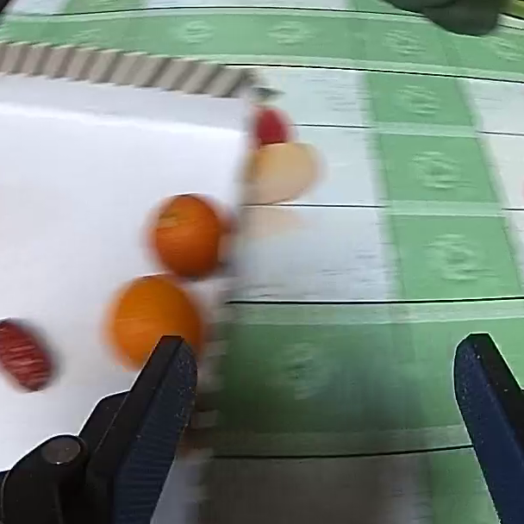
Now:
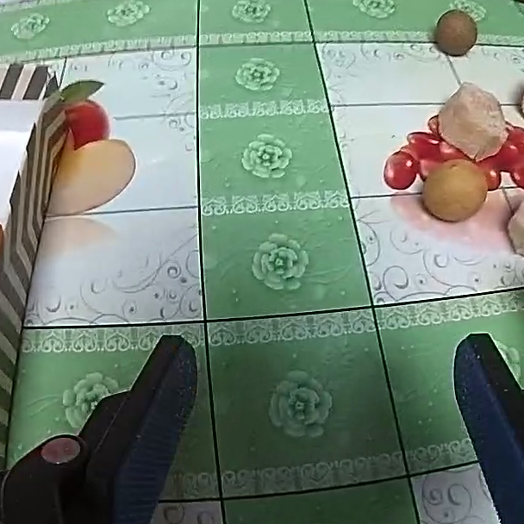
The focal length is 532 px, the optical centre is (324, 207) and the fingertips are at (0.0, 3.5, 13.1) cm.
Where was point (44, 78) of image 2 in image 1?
[248, 80]
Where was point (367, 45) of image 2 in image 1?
[503, 83]
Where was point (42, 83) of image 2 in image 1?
[248, 82]
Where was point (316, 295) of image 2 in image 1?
[487, 285]
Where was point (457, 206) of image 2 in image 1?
out of view
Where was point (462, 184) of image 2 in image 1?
out of view
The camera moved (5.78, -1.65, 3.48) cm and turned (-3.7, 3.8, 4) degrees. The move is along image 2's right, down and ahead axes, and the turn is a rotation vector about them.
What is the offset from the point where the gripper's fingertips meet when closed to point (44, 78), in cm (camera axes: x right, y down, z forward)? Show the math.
Match in image 1: (248, 80)
Lens distortion: too large to triangulate
Depth: about 18.6 cm
Right of the camera: about -11.1 cm
Down from the camera: about -5.1 cm
From the fingertips = (right, down, depth) - fingertips = (-11.1, -5.1, 18.6) - (0.0, 3.5, 13.1) = (-11.1, -8.6, 5.5) cm
Between the fingers? no
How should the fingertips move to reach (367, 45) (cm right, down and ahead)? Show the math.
Match in image 1: (503, 83)
Lens distortion: too large to triangulate
Depth: about 26.3 cm
Right of the camera: about 2.2 cm
Down from the camera: about -8.3 cm
From the fingertips = (right, down, depth) - fingertips = (2.2, -8.3, 26.3) - (0.0, 3.5, 13.1) = (2.2, -11.8, 13.2) cm
Between the fingers? no
